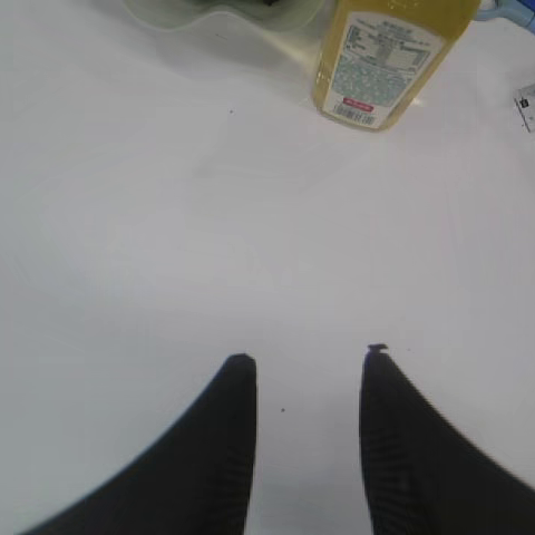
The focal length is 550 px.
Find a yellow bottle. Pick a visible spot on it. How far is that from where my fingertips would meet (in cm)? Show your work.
Where the fingertips would meet: at (309, 394), depth ~ 12.0 cm
Yellow bottle: at (383, 45), depth ~ 24.6 cm
Forward = object depth - fingertip depth = 24.6 - 12.0 = 12.6 cm
Right of the fingertips ~ 3.6 cm
Down from the fingertips ~ -12.3 cm
Total distance = sqrt(forward**2 + right**2 + down**2) = sqrt(12.6**2 + 3.6**2 + (-12.3)**2) = 18.0 cm
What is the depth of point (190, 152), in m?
0.338
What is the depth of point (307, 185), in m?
0.343
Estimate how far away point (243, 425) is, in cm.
9.8
